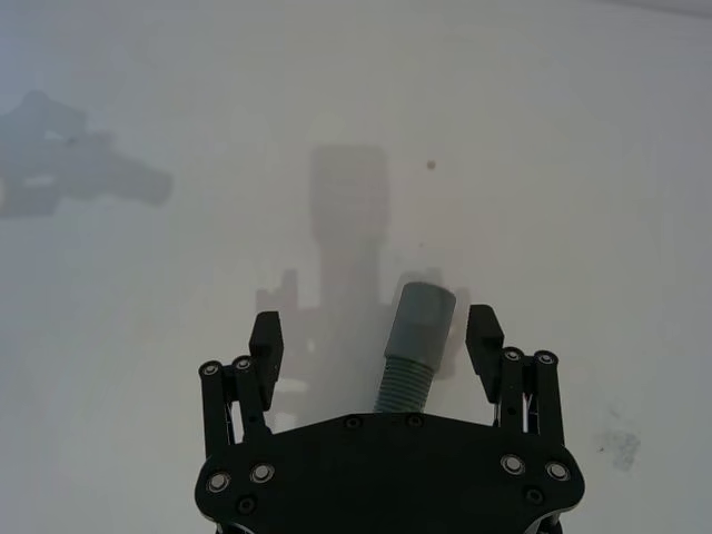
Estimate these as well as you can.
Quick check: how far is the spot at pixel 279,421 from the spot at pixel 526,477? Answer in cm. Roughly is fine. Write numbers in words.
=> seventeen centimetres
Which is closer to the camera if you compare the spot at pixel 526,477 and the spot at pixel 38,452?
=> the spot at pixel 526,477
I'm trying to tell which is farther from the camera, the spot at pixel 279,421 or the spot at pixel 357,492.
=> the spot at pixel 279,421
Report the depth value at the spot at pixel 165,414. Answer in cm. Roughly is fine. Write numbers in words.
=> twenty-five centimetres
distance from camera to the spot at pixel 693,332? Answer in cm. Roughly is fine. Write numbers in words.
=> twenty-three centimetres
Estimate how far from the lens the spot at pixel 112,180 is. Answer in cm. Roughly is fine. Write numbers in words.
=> thirty-one centimetres
